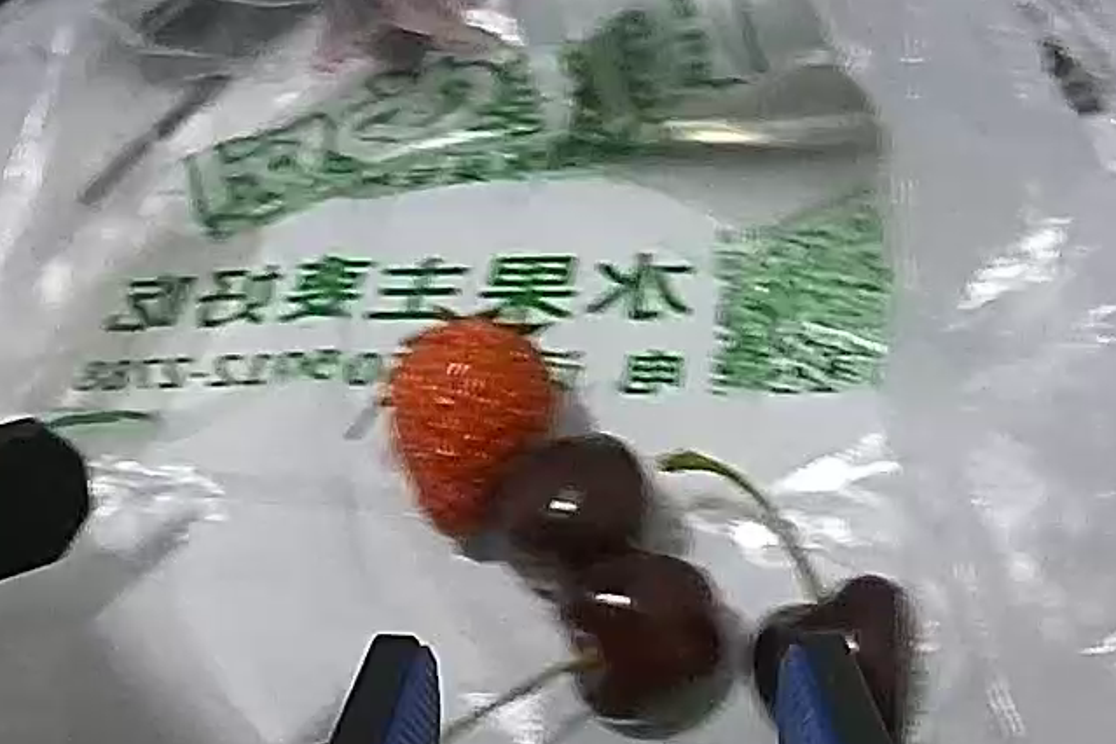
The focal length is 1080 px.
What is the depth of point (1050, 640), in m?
0.17
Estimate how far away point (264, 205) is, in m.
0.28
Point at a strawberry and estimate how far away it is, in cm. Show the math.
Position in the image: (470, 416)
Edges: (408, 487), (522, 326)
Span in the image = √((522 - 408)² + (487 - 326)²) = 197 px
Actual span ≈ 3.6 cm
Depth = focal length × actual span / span in the image = 1080 × 3.6 / 197 = 19.7 cm
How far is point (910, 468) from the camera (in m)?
0.19
